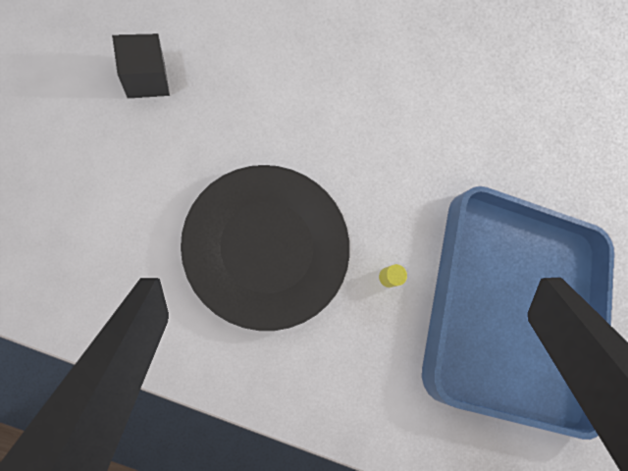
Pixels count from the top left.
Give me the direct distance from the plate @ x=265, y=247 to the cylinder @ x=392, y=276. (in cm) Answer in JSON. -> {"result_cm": 13.4}
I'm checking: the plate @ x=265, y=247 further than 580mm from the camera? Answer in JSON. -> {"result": false}
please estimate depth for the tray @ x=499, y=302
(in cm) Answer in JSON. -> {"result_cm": 45.5}
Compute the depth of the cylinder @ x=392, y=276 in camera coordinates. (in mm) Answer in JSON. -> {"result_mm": 413}
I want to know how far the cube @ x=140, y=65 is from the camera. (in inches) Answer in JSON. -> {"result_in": 15.0}
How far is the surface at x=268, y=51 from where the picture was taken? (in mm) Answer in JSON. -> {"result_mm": 461}
